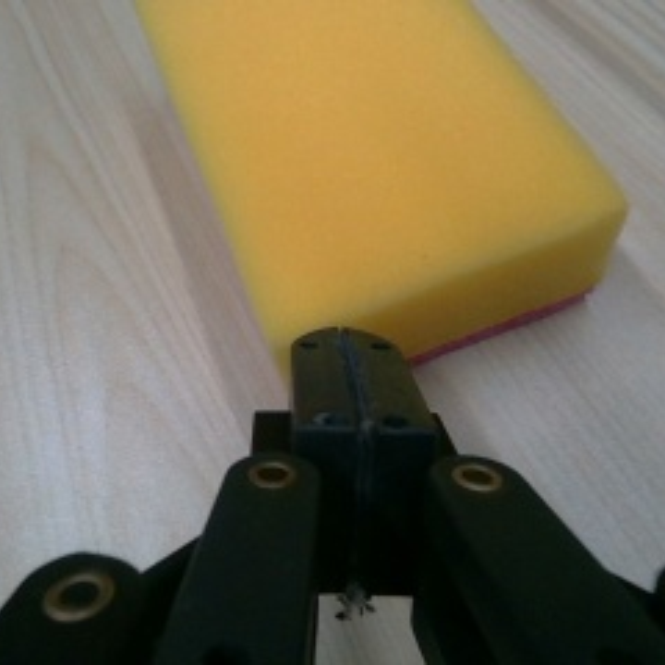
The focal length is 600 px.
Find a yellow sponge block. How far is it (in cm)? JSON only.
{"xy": [419, 200], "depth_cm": 11.6}
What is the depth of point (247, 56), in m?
0.14
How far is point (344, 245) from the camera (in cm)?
10.4
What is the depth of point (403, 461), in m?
0.07
